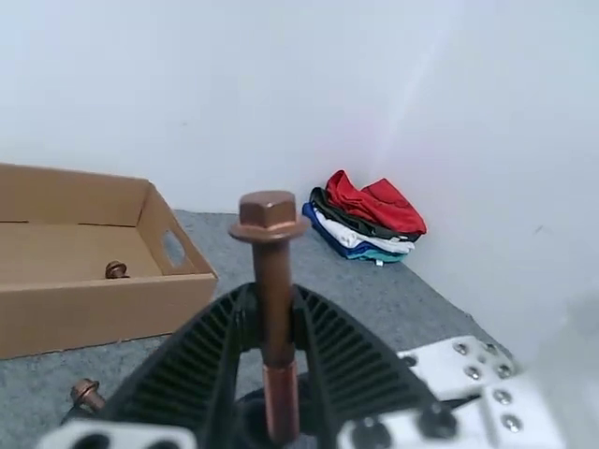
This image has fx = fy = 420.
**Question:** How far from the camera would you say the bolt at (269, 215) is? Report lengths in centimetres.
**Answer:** 10.7 centimetres

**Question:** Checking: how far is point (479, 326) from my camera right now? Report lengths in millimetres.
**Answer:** 690 millimetres

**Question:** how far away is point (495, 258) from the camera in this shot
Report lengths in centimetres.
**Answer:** 68.0 centimetres

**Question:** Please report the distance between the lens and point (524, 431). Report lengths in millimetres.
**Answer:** 116 millimetres

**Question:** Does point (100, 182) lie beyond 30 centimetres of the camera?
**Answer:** yep

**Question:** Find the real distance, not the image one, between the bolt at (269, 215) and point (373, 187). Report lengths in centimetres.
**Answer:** 73.2 centimetres

